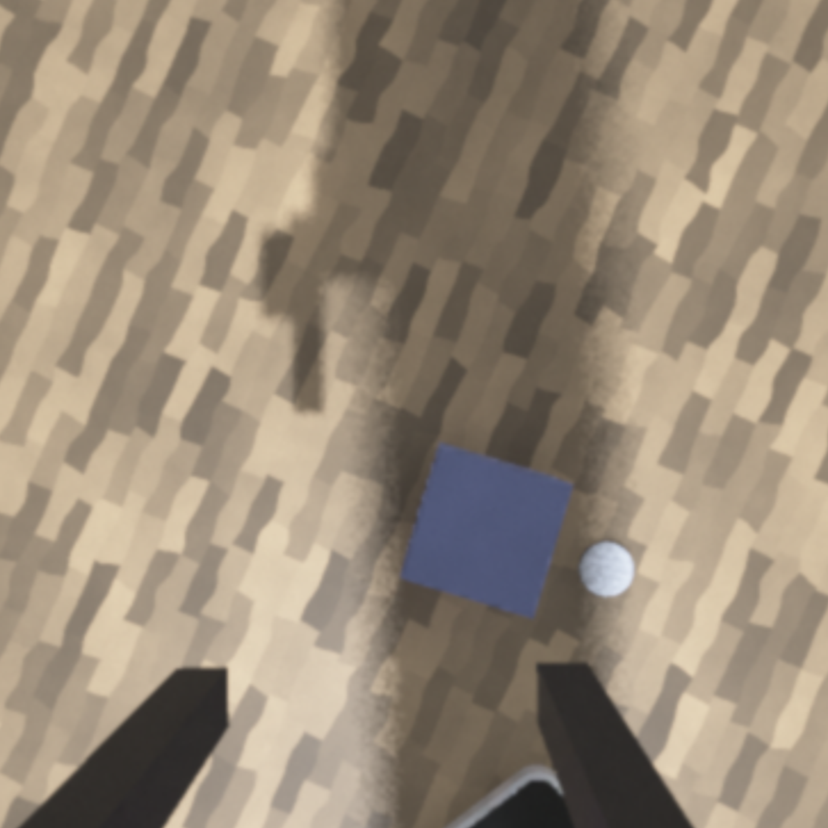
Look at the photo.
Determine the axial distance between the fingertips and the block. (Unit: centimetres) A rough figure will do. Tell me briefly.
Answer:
About 7 centimetres.
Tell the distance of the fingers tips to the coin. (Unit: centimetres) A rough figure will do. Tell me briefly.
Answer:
Approximately 13 centimetres.
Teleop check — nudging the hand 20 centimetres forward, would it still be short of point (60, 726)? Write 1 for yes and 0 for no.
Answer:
0
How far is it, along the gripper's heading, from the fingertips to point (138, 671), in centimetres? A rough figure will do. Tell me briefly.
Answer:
About 11 centimetres, forward only.
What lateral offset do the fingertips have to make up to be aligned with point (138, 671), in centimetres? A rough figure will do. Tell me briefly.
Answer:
For point (138, 671): 11 centimetres to the left.
